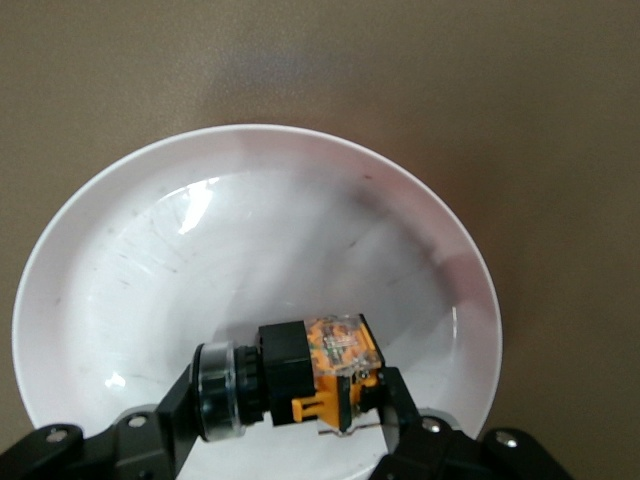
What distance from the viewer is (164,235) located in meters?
0.148

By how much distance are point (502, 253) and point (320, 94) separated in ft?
0.323

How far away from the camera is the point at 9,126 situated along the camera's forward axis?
141mm

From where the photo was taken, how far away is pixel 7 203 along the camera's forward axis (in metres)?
0.148

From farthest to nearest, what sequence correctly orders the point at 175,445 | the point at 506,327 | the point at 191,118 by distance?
the point at 506,327
the point at 191,118
the point at 175,445

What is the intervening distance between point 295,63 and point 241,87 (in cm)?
2.1

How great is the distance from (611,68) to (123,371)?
228mm

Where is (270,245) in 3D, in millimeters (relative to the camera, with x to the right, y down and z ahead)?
(-21, 1, 153)

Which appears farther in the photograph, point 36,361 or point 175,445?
point 36,361

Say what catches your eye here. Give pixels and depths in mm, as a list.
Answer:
- pale pink plate (251, 230): 151 mm
- orange switch (299, 376): 129 mm

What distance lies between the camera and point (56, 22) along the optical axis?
0.436ft

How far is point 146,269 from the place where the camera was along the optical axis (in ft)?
0.497

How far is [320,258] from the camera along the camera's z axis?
0.156 metres

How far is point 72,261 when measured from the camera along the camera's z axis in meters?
0.145

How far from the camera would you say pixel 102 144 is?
14.4 cm

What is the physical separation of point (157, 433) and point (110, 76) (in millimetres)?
121

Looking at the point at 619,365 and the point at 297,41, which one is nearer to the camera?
the point at 297,41

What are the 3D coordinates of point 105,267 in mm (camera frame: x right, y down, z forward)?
(-84, 10, 149)
